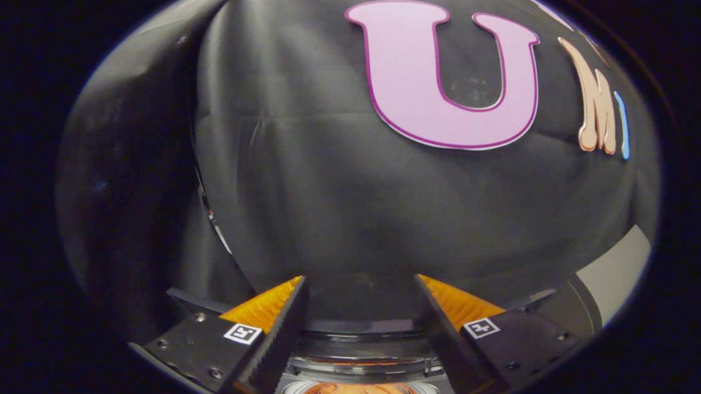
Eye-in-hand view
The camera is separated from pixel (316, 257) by 0.359 m.
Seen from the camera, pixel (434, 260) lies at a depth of 0.354 m.
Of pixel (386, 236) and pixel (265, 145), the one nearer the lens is pixel (265, 145).
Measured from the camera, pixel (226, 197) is 0.257 m away.
